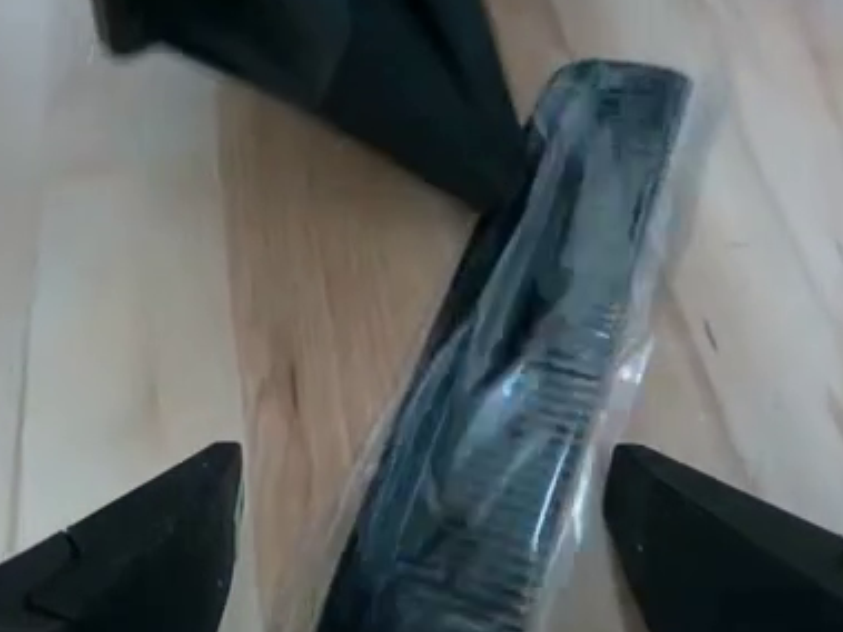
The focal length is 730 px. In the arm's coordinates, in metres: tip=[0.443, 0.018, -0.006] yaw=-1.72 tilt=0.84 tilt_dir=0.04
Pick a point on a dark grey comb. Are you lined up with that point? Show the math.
Dark grey comb: at (506, 426)
Spot straight below the gripper: (437, 487)
Offset right in the picture ≈ 0.012 m
Offset up in the picture ≈ 0.010 m
Picture right, in the arm's axes = (cos(yaw), sin(yaw)) = (cos(-1.72), sin(-1.72)) = (-0.149, -0.989)
Picture up, in the arm's axes = (-sin(yaw), cos(yaw)) = (0.989, -0.149)
Move = offset right × picture right + offset up × picture up = 0.012 × (-0.149, -0.989) + 0.010 × (0.989, -0.149) = (0.008, -0.013) m
New position = tip + move = (0.443, 0.018) + (0.008, -0.013) = (0.451, 0.005) m
Length of the move = √(0.008² + (-0.013)²) = 0.015 m
Lined up (within 0.02 m)? 0.015 < 0.02, so yes
